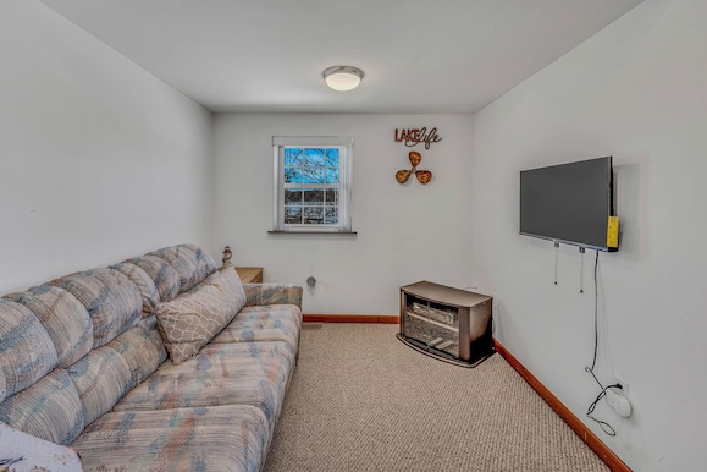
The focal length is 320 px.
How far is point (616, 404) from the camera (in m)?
1.593
